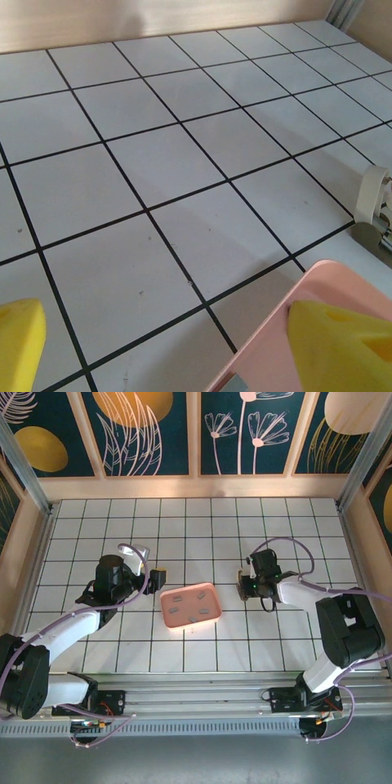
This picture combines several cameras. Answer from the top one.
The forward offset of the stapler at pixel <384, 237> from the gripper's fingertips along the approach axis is 19 cm.
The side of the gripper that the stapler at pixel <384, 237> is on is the right.
